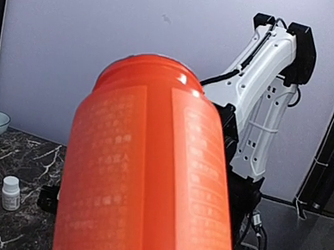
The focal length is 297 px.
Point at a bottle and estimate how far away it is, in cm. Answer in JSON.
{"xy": [140, 210], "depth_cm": 6.3}
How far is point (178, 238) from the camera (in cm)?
6.0
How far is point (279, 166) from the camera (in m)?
0.758
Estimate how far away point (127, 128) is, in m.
0.075
